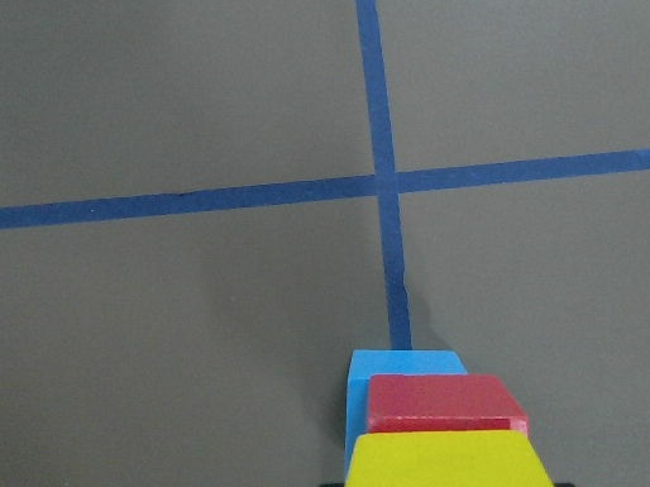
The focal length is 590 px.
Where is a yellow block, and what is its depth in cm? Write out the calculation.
Pixel: (487, 462)
Endpoints: (352, 463), (540, 463)
Apparent span = 540 - 352 = 188 px
Actual span ≈ 4.8 cm
Distance = focal length * actual span / apparent span = 590 * 4.8 / 188 = 15.1 cm
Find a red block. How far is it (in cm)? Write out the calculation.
Pixel: (406, 402)
Endpoints: (368, 402), (519, 404)
Apparent span = sqrt((519 - 368)^2 + (404 - 402)^2) = 151 px
Actual span ≈ 4.8 cm
Distance = focal length * actual span / apparent span = 590 * 4.8 / 151 = 18.8 cm
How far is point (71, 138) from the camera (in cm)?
27.3
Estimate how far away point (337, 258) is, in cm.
27.6
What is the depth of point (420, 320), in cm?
27.6
